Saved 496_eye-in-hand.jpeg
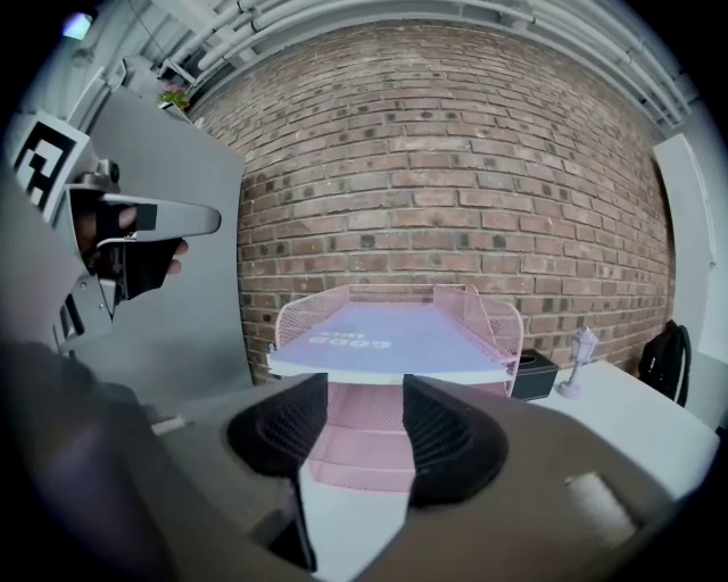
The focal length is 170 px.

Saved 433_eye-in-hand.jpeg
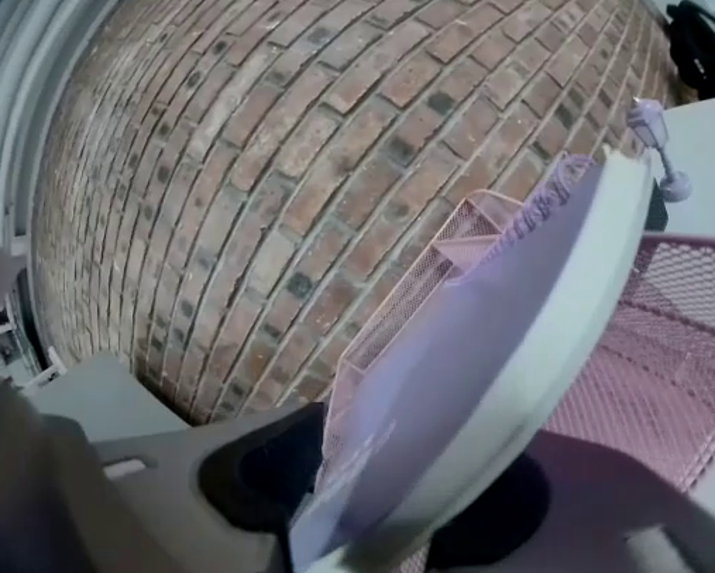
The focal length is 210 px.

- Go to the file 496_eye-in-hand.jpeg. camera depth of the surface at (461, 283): 422mm
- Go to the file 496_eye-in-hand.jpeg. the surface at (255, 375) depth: 629mm
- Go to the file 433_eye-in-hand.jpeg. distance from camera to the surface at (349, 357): 359mm
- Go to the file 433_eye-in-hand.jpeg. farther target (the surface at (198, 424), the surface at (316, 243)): the surface at (198, 424)
